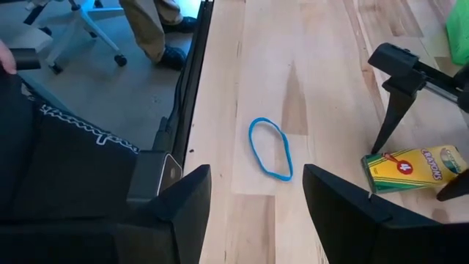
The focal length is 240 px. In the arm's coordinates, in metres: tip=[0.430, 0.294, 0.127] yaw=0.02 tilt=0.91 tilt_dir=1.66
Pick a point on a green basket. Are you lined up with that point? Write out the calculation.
Green basket: at (456, 19)
Going straight down, the gripper lands at: (262, 224)
Error right in the picture: about 0.277 m
Error up in the picture: about 0.261 m
Picture right, in the arm's axes = (cos(yaw), sin(yaw)) = (cos(0.02), sin(0.02)) = (1.000, 0.020)
Picture up, in the arm's axes = (-sin(yaw), cos(yaw)) = (-0.020, 1.000)
Move = error right * picture right + error up * picture up = 0.277 * (1.000, 0.020) + 0.261 * (-0.020, 1.000) = (0.272, 0.267) m
Target = tip + move = (0.430, 0.294) + (0.272, 0.267) = (0.702, 0.561) m
Distance to move = sqrt(0.272^2 + 0.267^2) = 0.381 m
Lined up (within 0.02 m)? 0.381 >= 0.02, so no
